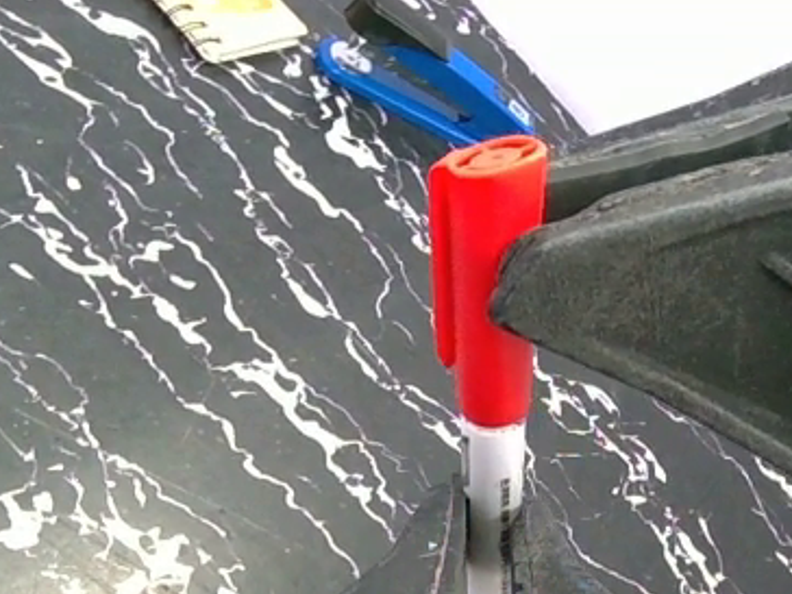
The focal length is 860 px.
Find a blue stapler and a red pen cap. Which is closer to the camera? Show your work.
Blue stapler: pixel (407, 68), depth ≈ 54.2 cm
Red pen cap: pixel (488, 183), depth ≈ 10.1 cm
Comparison: 10.1 < 54.2
Closer to the camera: red pen cap
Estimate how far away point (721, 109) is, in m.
0.12
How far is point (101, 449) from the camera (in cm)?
34.6
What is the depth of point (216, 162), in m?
0.46
